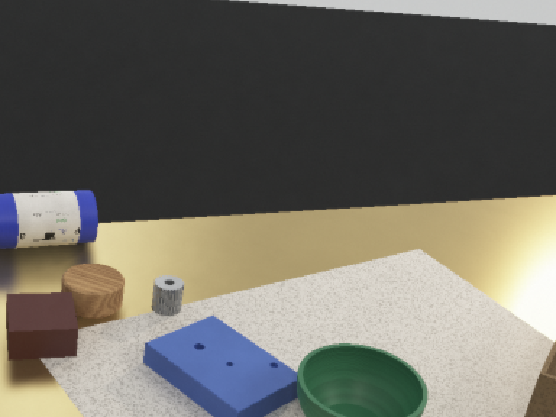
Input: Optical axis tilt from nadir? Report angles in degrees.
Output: 65 degrees
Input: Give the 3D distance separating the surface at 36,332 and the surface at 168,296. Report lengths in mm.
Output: 110 mm
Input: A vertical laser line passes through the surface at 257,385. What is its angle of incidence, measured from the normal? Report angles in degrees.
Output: 0 degrees
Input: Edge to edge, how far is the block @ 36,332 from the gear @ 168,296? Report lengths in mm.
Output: 63 mm
